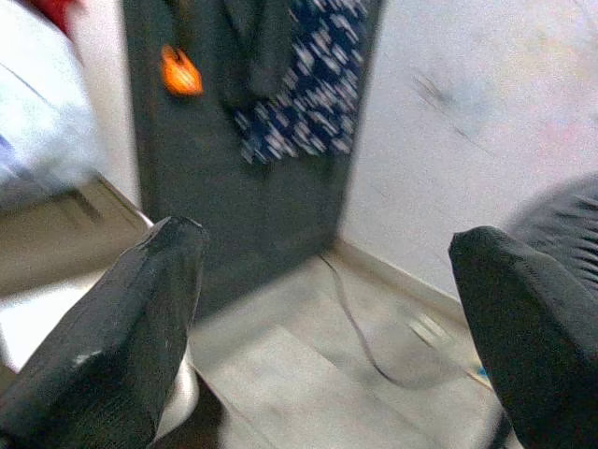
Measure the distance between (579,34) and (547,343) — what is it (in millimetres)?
1128

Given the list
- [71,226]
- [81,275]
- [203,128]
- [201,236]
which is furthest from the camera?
[203,128]

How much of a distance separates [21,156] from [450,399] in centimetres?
104.7

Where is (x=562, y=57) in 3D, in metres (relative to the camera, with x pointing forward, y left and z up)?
(0.919, -0.644, 0.398)

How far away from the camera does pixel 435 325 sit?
3.997 ft

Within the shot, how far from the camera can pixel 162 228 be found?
0.088 meters

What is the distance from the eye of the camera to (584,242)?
1.231 ft

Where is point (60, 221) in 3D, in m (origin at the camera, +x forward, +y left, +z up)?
(0.351, 0.218, 0.000)

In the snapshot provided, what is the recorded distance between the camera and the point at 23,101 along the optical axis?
0.330 meters

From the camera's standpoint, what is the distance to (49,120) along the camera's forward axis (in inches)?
13.48

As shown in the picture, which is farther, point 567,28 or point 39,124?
point 567,28

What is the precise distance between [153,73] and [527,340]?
801mm

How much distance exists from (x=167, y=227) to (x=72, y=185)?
1.119 feet

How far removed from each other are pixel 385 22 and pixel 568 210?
1007 mm

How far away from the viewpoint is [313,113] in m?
1.033

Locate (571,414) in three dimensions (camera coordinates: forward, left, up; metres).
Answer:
(0.062, -0.044, -0.031)

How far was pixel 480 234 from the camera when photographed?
0.092 meters

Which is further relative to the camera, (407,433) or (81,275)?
(407,433)

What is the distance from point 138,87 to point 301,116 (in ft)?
1.379

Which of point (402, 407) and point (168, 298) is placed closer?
point (168, 298)

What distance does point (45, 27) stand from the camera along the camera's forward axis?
0.381 m

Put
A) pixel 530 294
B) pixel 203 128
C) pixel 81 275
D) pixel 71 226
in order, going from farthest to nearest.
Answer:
pixel 203 128, pixel 71 226, pixel 81 275, pixel 530 294

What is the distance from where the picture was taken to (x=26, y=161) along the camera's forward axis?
325 millimetres
